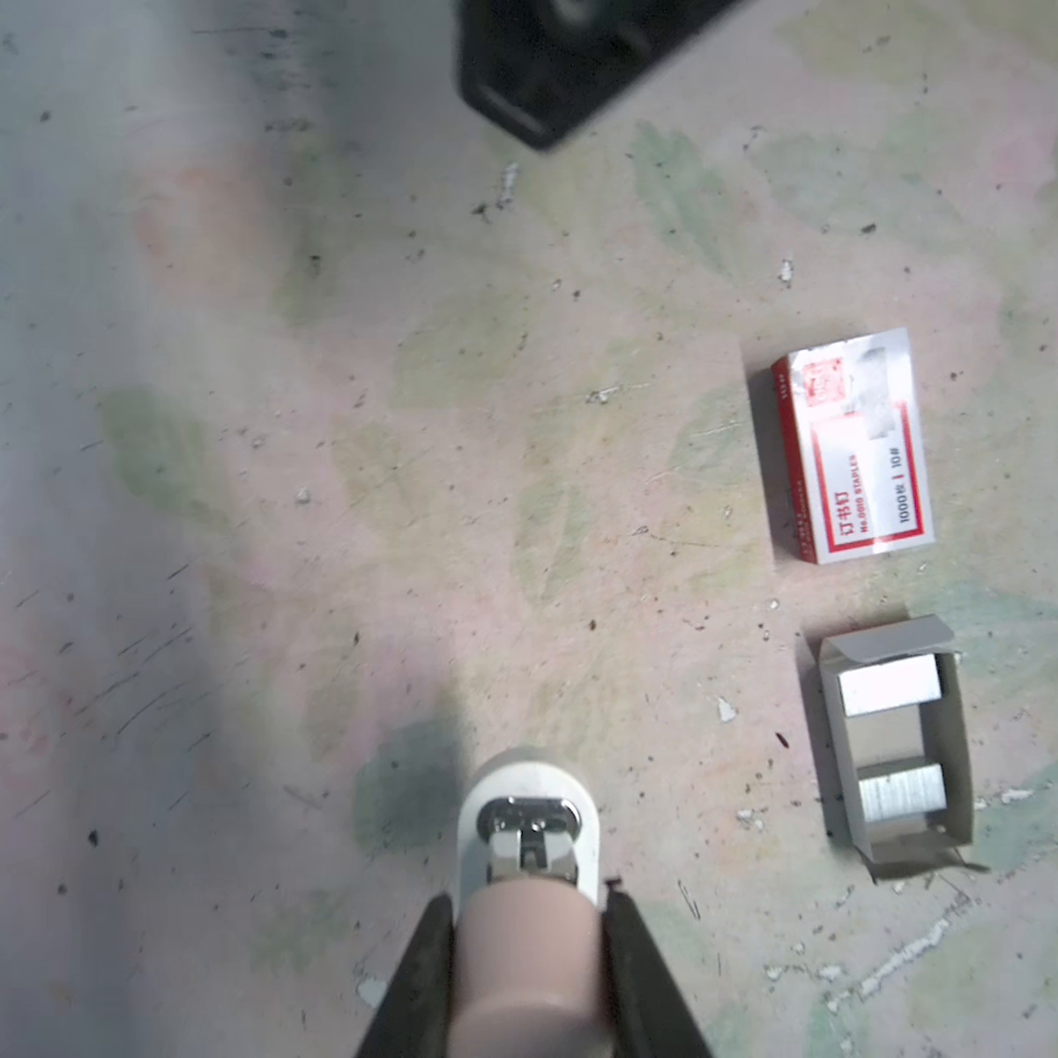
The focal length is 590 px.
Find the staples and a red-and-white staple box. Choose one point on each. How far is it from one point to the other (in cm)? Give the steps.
Staples: pixel (900, 793), depth ≈ 16.6 cm
Red-and-white staple box: pixel (855, 450), depth ≈ 15.1 cm
Offset in the image plane ≈ 8.9 cm
Depth offset = 16.6 − 15.1 = 1.5 cm
Total distance = √(offset in the image plane² + depth offset²) = √(8.9² + 1.5²) = 9.0 cm
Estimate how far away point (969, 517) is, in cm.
16.3
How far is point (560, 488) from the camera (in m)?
0.17
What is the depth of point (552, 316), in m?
0.17
